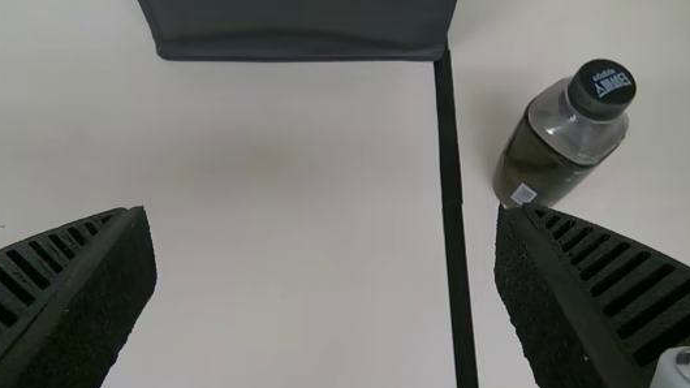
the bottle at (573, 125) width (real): 0.065 m.
